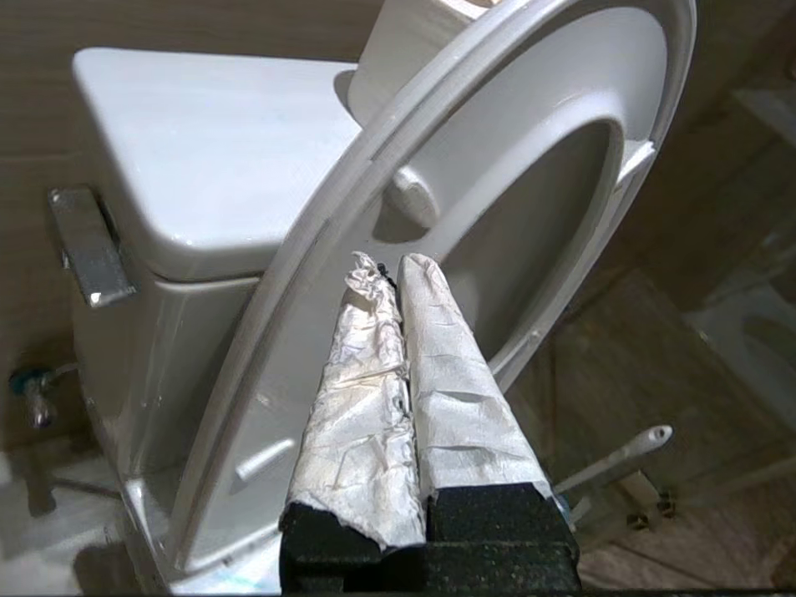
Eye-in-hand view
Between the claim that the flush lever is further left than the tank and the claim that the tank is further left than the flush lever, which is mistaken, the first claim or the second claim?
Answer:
the second claim
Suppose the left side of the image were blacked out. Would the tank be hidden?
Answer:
yes
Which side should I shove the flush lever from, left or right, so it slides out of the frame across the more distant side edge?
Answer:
left
